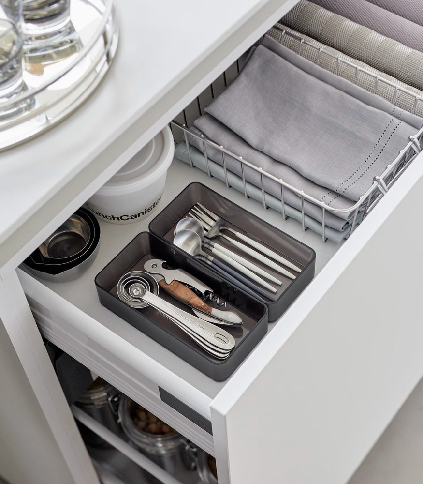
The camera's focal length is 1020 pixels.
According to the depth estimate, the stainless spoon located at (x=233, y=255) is 1.174 meters from the camera.
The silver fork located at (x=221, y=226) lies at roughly 1.206 meters from the camera.
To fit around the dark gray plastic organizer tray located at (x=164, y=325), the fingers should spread 0.099 meters.
